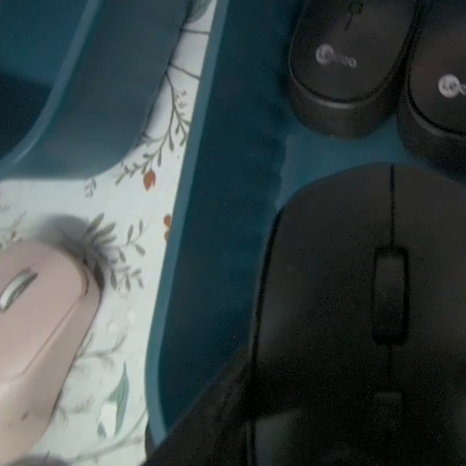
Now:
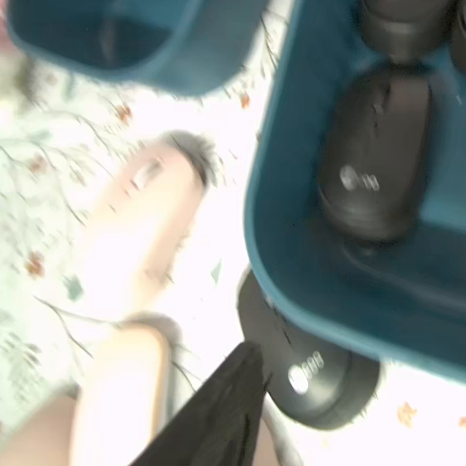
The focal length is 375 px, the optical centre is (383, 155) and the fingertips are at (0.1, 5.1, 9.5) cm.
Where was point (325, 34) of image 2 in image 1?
[247, 110]
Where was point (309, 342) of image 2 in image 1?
out of view
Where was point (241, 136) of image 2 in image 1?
[148, 222]
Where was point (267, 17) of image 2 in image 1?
[174, 74]
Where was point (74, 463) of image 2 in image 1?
out of view
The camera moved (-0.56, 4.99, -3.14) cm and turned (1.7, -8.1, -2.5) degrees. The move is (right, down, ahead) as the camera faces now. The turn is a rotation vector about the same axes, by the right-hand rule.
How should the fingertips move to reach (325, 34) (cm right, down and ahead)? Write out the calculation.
In image 1: (247, 110)
Lens distortion: small
Without the rotation = (247, 110) rotated by (-1.7, 8.1, 2.5) degrees = (306, 118)
Disparity in y = 118 − 34 = 84 px
Pixels from centre = 118 − 155 = -37 px
Depth = (focal length × move down − pixels from centre × move ahead) / disparity = (375 × 4.99 − (-37) × (-3.14)) / 84 = (1871.25 − 116.18) / 84 = 1755.07 / 84 = 20.9 cm
Right of the camera ≈ -3.2 cm
Down from the camera ≈ -6.2 cm
From the fingertips = (right, down, depth) − fingertips = (-3.2, -6.2, 20.9) − (0.1, 5.1, 9.5) = (-3.3, -11.3, 11.4) cm
Would the fingertips close on that exact spot? no
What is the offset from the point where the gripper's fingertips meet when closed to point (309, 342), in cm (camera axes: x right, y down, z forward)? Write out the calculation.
In image 1: out of view, so can't triangulate
Depth ≈ 19.2 cm
Right of the camera ≈ -3.8 cm
Down from the camera ≈ 8.9 cm
From the fingertips = (right, down, depth) − fingertips = (-3.8, 8.9, 19.2) − (0.1, 5.1, 9.5) = (-3.9, 3.8, 9.7) cm
Would the fingertips close on that exact spot? no
